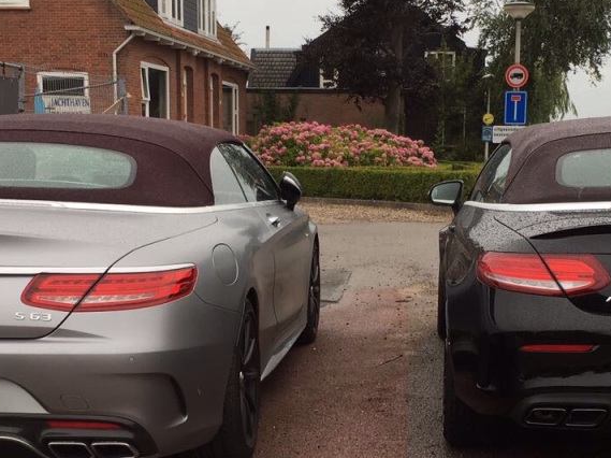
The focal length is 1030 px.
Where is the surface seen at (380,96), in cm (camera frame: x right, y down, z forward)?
(300, -520, 4134)

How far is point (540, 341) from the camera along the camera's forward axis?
12.1ft

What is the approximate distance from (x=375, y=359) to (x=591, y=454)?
2.25 meters

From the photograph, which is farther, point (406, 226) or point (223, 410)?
point (406, 226)

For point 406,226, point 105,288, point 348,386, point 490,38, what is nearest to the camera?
point 105,288

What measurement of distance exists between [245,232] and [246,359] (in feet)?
1.94

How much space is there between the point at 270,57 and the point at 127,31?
81.6 ft

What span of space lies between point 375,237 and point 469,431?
1069 cm

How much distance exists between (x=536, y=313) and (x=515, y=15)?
23941 millimetres

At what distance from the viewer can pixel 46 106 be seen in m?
20.1

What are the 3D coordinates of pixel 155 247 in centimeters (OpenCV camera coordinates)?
(-53, 7, 368)

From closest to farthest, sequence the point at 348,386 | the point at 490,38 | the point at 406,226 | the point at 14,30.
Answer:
the point at 348,386 < the point at 406,226 < the point at 14,30 < the point at 490,38

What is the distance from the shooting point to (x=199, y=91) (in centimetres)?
3381

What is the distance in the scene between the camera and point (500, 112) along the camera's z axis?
4376cm

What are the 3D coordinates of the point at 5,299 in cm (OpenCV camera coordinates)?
(-98, 23, 343)

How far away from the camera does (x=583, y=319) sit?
3650 mm

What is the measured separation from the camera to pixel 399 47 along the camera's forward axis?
135ft

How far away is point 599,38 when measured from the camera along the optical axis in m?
46.0

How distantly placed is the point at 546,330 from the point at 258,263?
57.8 inches

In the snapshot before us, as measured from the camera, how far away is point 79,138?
451cm

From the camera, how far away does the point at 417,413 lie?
5.26 m

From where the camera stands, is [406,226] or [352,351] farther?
[406,226]

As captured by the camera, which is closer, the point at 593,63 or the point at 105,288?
the point at 105,288
